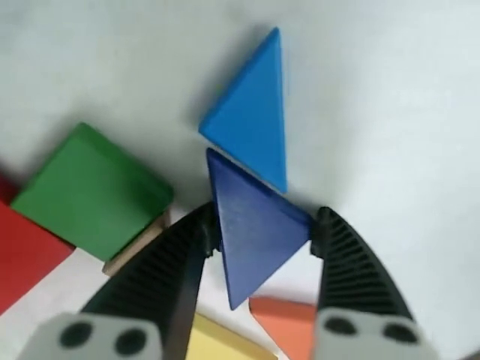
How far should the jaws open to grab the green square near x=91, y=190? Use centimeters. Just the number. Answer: 3.5
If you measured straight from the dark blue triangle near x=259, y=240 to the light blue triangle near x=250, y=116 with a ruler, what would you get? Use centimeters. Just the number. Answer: 4.4
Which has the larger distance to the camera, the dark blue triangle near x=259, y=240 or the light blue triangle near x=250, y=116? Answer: dark blue triangle
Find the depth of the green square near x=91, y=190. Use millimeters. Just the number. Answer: 104
